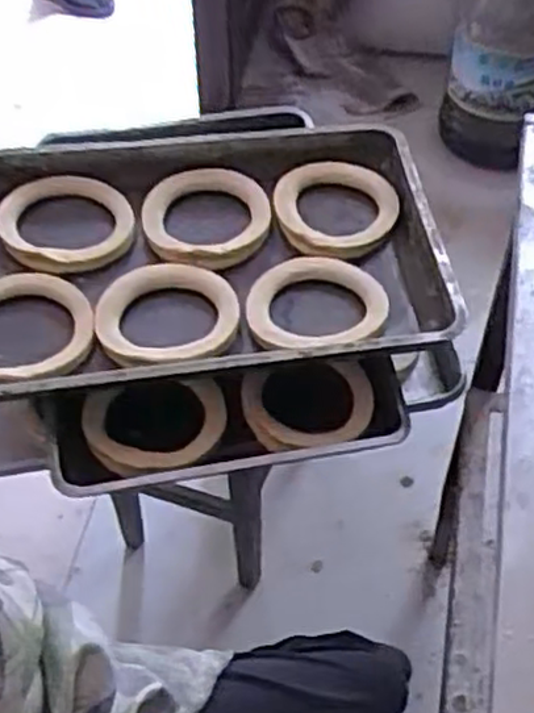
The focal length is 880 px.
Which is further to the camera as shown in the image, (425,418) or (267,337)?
(425,418)

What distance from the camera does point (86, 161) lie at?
124.7cm

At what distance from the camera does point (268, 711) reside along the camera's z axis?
71.4 cm

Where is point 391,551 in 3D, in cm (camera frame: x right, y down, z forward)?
(21.2, 33.2, 146.7)

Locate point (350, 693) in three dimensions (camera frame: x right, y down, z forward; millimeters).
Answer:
(74, 298, 752)

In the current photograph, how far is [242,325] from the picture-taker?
1022 millimetres

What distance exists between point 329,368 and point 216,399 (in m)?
0.137

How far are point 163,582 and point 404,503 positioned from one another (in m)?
0.434

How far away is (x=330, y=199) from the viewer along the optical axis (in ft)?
3.958

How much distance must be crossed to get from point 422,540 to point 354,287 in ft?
1.972

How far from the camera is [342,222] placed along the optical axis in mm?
1174

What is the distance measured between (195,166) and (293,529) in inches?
24.43

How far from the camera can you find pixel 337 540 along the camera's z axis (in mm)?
1484

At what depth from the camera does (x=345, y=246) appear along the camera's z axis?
1124 mm

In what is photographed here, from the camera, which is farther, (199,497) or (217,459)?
(199,497)

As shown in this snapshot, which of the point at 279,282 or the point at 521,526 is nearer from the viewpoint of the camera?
the point at 521,526

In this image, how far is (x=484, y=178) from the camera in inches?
85.50

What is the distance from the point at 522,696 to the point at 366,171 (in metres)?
0.847

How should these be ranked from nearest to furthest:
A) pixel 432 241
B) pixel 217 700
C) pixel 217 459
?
pixel 217 700 → pixel 217 459 → pixel 432 241

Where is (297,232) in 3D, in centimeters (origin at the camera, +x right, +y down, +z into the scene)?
(4.0, -15.4, 113.5)

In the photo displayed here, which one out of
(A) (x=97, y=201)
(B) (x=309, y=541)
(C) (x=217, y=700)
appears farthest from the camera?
(B) (x=309, y=541)

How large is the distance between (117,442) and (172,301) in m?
0.190

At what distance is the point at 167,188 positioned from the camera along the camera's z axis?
1.267 metres
